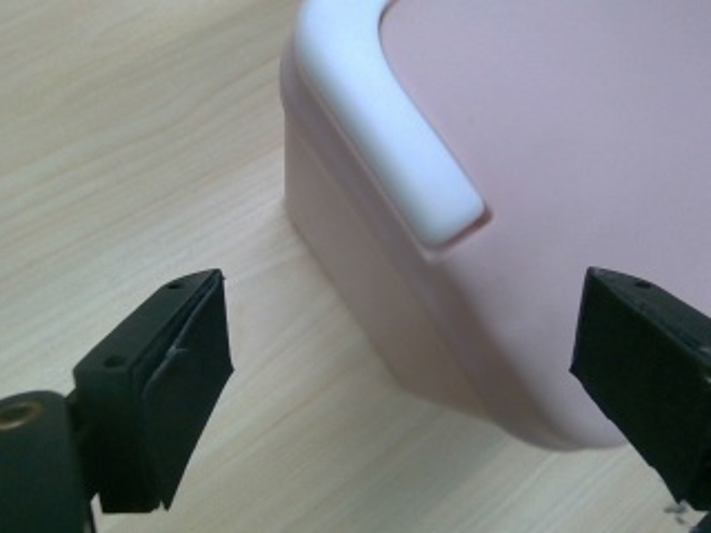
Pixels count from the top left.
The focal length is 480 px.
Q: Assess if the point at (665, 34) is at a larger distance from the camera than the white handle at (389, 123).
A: Yes
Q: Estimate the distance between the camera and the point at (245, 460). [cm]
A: Around 24.5 centimeters
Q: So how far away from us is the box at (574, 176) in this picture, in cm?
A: Around 13.7 centimeters
